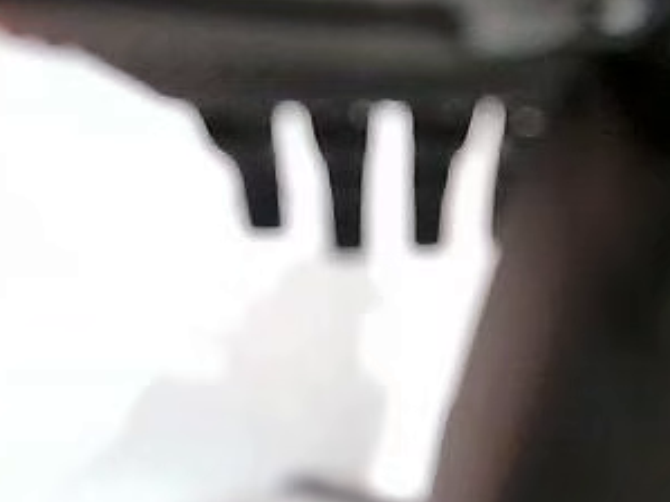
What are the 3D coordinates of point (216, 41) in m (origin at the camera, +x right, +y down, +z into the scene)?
(-0.009, -0.017, 0.057)

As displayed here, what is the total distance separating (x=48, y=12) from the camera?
0.169ft

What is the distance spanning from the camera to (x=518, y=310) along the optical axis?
0.068m

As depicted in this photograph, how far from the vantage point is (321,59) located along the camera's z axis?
0.060m

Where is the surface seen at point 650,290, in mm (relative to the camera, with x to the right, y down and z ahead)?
(24, 3, 50)

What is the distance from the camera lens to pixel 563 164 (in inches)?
2.53

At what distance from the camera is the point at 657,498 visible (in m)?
0.056

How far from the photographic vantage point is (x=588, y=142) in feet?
0.197

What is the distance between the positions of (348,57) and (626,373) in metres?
0.035

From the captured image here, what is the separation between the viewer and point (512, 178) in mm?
80

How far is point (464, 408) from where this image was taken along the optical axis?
0.083 metres

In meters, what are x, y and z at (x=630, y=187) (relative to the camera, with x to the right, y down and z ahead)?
(0.024, -0.005, 0.053)

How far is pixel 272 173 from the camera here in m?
0.156
